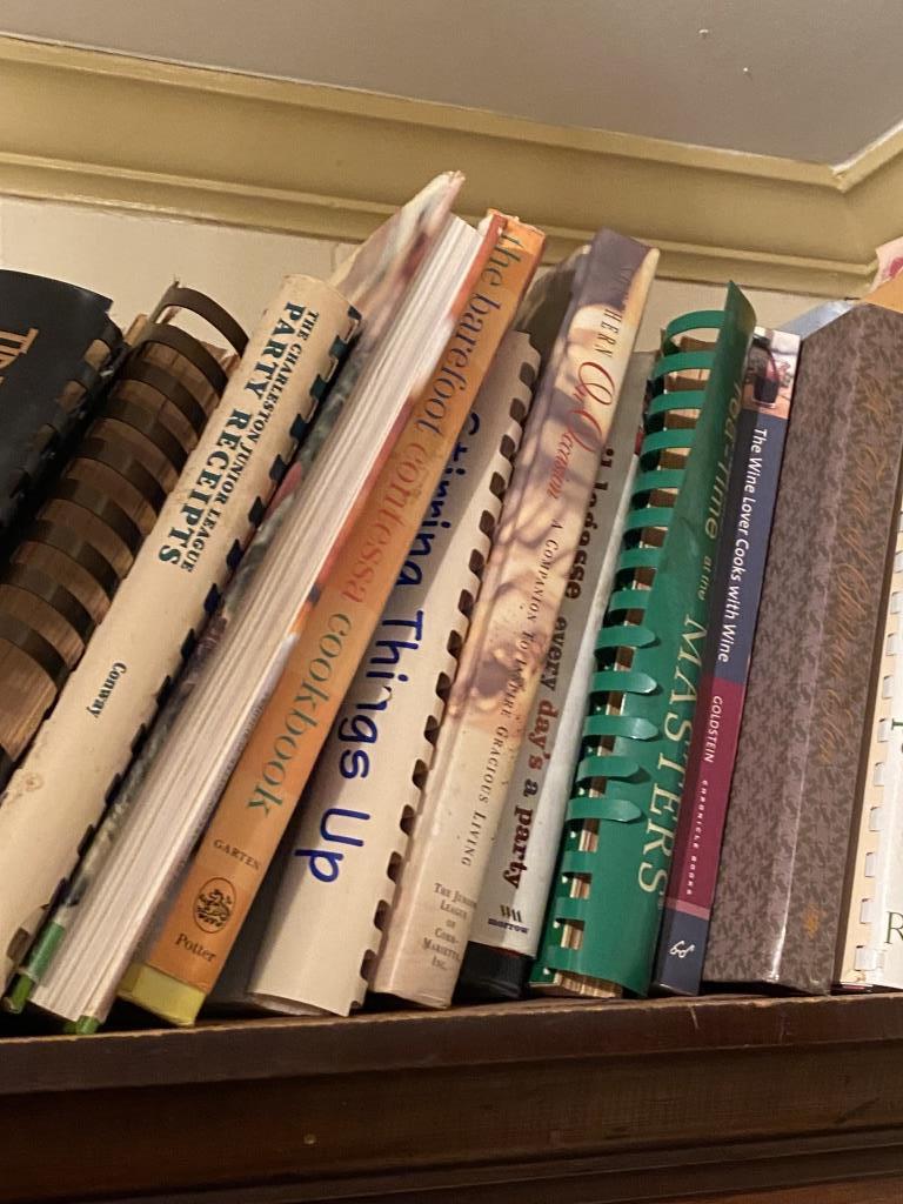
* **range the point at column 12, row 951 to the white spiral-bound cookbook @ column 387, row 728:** 12.7 centimetres
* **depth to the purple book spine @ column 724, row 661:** 56.0 centimetres
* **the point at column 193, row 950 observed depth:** 47.3 centimetres
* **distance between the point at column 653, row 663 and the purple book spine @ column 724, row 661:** 3.7 centimetres
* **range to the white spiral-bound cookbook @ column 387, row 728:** 51.1 centimetres
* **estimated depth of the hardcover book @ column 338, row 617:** 51.1 centimetres
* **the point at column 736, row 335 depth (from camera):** 58.3 centimetres
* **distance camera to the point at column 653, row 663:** 53.5 centimetres
